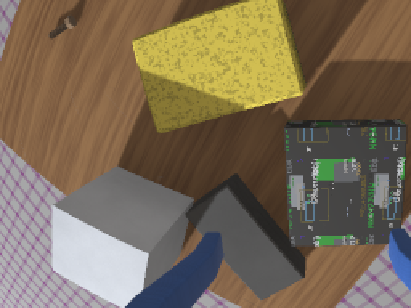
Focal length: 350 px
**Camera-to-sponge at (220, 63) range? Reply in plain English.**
19.0 centimetres or so.

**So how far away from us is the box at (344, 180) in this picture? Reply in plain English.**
Looks like 20.2 centimetres.

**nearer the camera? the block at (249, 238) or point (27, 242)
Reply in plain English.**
The block at (249, 238) is nearer.

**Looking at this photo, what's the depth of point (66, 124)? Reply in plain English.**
Approximately 28.3 centimetres.

